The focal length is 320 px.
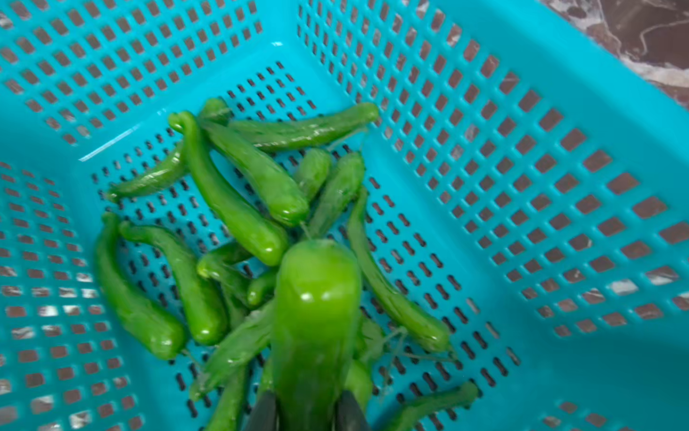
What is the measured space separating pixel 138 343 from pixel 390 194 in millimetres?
187

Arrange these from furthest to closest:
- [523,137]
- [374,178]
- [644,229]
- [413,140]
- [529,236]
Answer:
[374,178] > [413,140] > [529,236] > [523,137] > [644,229]

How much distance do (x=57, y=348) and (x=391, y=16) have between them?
23.8 cm

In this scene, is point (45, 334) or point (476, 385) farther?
point (476, 385)

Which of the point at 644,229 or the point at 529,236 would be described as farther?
the point at 529,236

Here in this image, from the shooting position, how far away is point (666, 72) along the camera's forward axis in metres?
0.265

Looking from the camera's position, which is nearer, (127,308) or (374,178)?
(127,308)

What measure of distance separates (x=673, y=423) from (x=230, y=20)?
315mm

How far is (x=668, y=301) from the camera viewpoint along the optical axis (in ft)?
0.448

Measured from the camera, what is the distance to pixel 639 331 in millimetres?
151

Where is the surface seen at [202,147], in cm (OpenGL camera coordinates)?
(-9.3, 4.1, -19.8)

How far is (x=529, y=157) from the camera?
5.97 inches

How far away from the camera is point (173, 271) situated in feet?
0.589

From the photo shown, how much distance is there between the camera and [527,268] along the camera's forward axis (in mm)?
185

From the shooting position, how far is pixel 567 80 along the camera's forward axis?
12.9cm

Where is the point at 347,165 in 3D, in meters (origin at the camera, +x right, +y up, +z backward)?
(0.000, 0.029, -0.204)

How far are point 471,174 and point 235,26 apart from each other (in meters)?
0.199

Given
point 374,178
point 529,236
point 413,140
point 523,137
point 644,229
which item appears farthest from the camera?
point 374,178

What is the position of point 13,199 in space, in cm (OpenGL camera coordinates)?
(-19.8, 0.9, -16.5)

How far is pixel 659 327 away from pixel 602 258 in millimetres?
30

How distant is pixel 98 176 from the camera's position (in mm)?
219

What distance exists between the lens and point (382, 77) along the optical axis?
0.210m

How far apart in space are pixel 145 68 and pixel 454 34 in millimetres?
203
